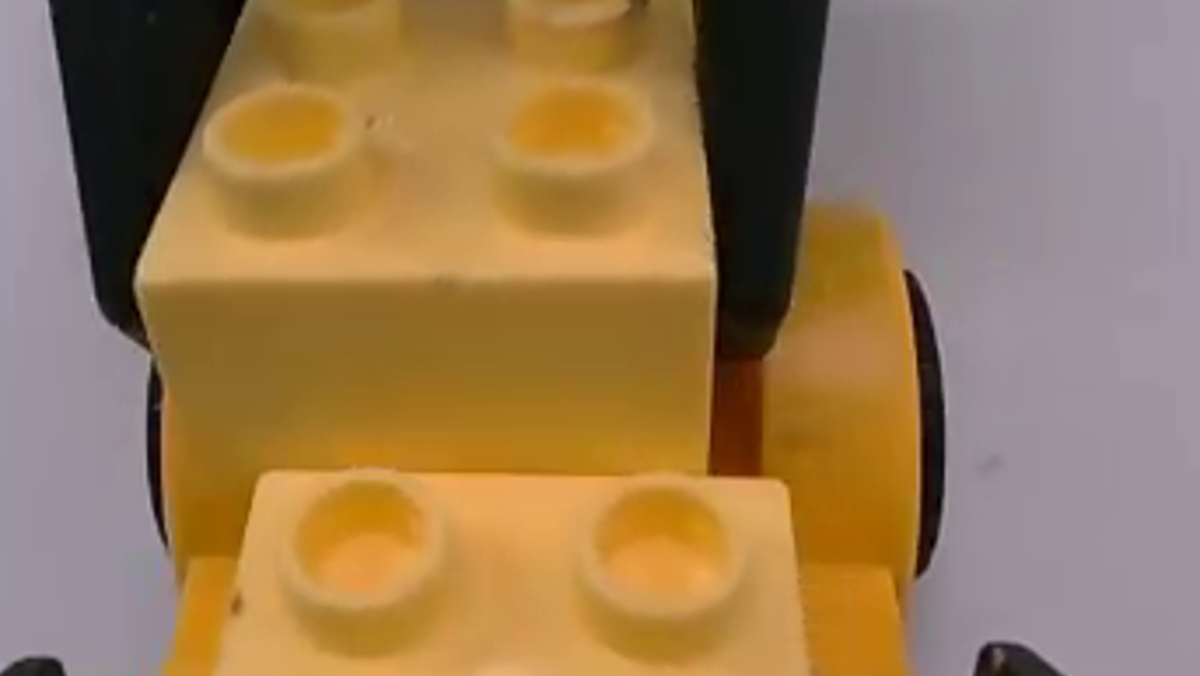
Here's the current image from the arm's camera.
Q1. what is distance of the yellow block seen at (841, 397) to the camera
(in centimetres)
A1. 9.8 cm.

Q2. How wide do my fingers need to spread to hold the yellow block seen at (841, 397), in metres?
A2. 0.011 m.

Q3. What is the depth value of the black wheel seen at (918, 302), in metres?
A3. 0.110 m.

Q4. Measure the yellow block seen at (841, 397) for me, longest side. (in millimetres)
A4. 27 mm.

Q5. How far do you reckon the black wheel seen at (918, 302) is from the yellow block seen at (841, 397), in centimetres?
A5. 1.6 cm.

